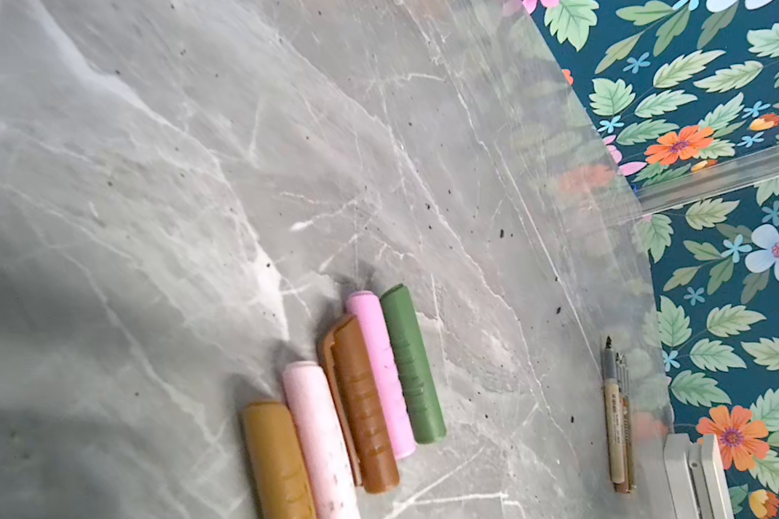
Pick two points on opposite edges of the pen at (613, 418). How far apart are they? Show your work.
Actual size ≈ 12.8 cm
Endpoints: (608, 338), (619, 489)
Apparent size = sqrt((619 - 608)^2 + (489 - 338)^2) = 151 px
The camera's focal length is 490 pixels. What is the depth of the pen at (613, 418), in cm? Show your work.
Depth = focal length * actual size / apparent size = 490 * 12.8 / 151 = 41.5 cm
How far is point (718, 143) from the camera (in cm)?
70.7
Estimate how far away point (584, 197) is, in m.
0.500
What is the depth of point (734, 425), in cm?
71.9
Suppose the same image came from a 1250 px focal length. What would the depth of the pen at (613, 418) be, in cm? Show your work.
Depth = focal length * actual size / apparent size = 1250 * 12.8 / 151 = 106.0 cm
